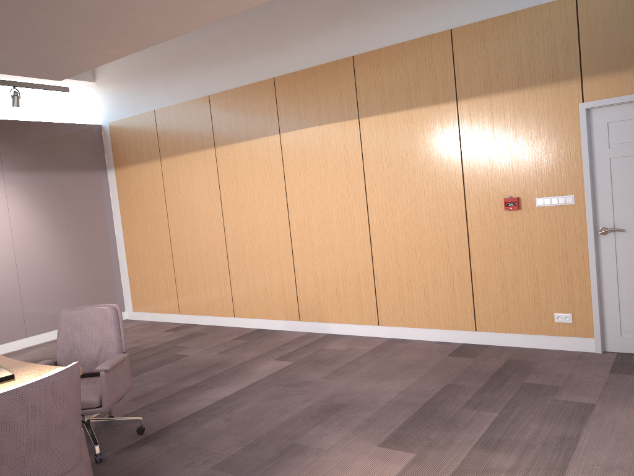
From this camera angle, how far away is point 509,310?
17.0 ft

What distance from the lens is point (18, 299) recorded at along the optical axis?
7.32m

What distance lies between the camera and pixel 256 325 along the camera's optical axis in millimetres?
7082

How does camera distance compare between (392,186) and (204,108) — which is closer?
(392,186)

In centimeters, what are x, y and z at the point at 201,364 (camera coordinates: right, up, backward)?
(-120, -131, -571)

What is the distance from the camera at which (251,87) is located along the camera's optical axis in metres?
6.65

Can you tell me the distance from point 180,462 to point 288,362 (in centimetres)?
203

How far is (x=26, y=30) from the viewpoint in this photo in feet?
13.8

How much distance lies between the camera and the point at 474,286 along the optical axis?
17.6 feet

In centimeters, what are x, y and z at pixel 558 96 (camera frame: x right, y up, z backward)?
(208, 121, -472)

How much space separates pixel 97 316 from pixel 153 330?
3.60 metres

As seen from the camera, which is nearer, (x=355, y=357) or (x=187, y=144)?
(x=355, y=357)

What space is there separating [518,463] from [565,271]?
2285 millimetres

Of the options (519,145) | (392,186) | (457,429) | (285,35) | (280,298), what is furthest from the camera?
(280,298)

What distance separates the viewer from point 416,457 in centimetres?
327

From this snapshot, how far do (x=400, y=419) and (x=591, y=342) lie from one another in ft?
6.90

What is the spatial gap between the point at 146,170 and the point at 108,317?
427cm

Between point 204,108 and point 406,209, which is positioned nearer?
point 406,209

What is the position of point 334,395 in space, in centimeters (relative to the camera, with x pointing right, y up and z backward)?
(14, -127, -442)

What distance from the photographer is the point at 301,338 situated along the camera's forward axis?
6.36m

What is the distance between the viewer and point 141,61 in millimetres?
7736

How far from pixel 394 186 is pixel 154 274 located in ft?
13.6

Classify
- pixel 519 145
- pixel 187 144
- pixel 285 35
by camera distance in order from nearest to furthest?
pixel 519 145, pixel 285 35, pixel 187 144
